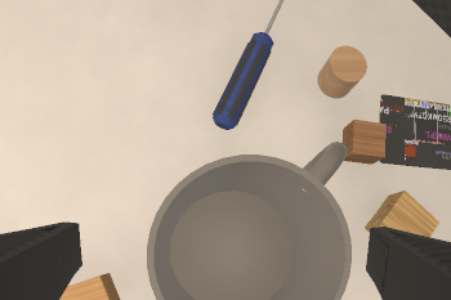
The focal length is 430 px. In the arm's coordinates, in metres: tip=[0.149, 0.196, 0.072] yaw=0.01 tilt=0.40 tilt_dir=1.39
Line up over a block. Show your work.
Block: pixel (88, 296)
Where the gripper would land: (209, 247)
Offset right in the picture ≈ -0.072 m
Offset up in the picture ≈ -0.035 m
Picture right, in the arm's axes = (cos(yaw), sin(yaw)) = (cos(0.01), sin(0.01)) = (1.000, 0.010)
Picture up, in the arm's axes = (-sin(yaw), cos(yaw)) = (-0.010, 1.000)
Move = offset right · picture right + offset up · picture up = -0.072 · (1.000, 0.010) + (-0.035) · (-0.010, 1.000) = (-0.072, -0.036) m
Target = tip + move = (0.149, 0.196) + (-0.072, -0.036) = (0.077, 0.160) m
Distance to move = √((-0.072)² + (-0.036)²) = 0.080 m
Already lined up (within 0.02 m)? 0.080 ≥ 0.02, so no
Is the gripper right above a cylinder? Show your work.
Cylinder: pixel (342, 71)
Where the gripper would land: (209, 247)
Offset right in the picture ≈ 0.085 m
Offset up in the picture ≈ 0.115 m
Picture right, in the arm's axes = (cos(yaw), sin(yaw)) = (cos(0.01), sin(0.01)) = (1.000, 0.010)
Picture up, in the arm's axes = (-sin(yaw), cos(yaw)) = (-0.010, 1.000)
Move = offset right · picture right + offset up · picture up = 0.085 · (1.000, 0.010) + 0.115 · (-0.010, 1.000) = (0.084, 0.116) m
Target = tip + move = (0.149, 0.196) + (0.084, 0.116) = (0.233, 0.312) m
Distance to move = √(0.084² + 0.116²) = 0.143 m
Lined up (within 0.02 m)? 0.143 ≥ 0.02, so no
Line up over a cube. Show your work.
Cube: pixel (364, 142)
Where the gripper would land: (209, 247)
Offset right in the picture ≈ 0.101 m
Offset up in the picture ≈ 0.069 m
Picture right, in the arm's axes = (cos(yaw), sin(yaw)) = (cos(0.01), sin(0.01)) = (1.000, 0.010)
Picture up, in the arm's axes = (-sin(yaw), cos(yaw)) = (-0.010, 1.000)
Move = offset right · picture right + offset up · picture up = 0.101 · (1.000, 0.010) + 0.069 · (-0.010, 1.000) = (0.100, 0.070) m
Target = tip + move = (0.149, 0.196) + (0.100, 0.070) = (0.249, 0.266) m
Distance to move = √(0.100² + 0.070²) = 0.122 m
Already lined up (within 0.02 m)? 0.122 ≥ 0.02, so no
